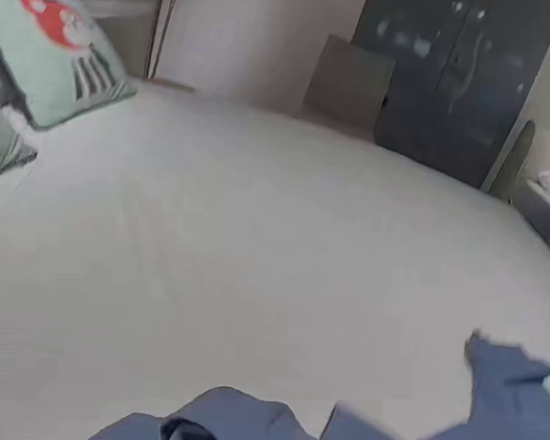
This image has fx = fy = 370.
Q1. Not the pixel distance, the real one: how far is the spot at (397, 113) from the spot at (275, 8), in meters? Leave out the unit.
A1. 1.18

Q2. Not the pixel distance, the real one: how far is the spot at (89, 110) from the spot at (108, 23), in meters? Leave out the unit.
A2. 1.38

Q3. Not the pixel distance, the real one: how far is the spot at (427, 146) from the spot at (27, 54), in meters? Leave out the unit.
A3. 2.82

Q4. quick q: the spot at (275, 8) under 1 m from the cam? Write 1 for yes and 0 for no.
A4. 0

Q5. depth of the spot at (27, 54)
Use meters. Leave out the unit.
A5. 0.66

Q6. Given the spot at (397, 113) and the spot at (89, 110), return the one farther from the camera.
A6. spot at (397, 113)

Q7. Report the depth value at the spot at (9, 124). Use meters. Leave out the unit.
A7. 0.52

Q8. From where this photo was taken, how far away is the spot at (427, 146), in meters? Leave out the unit.
A8. 2.87

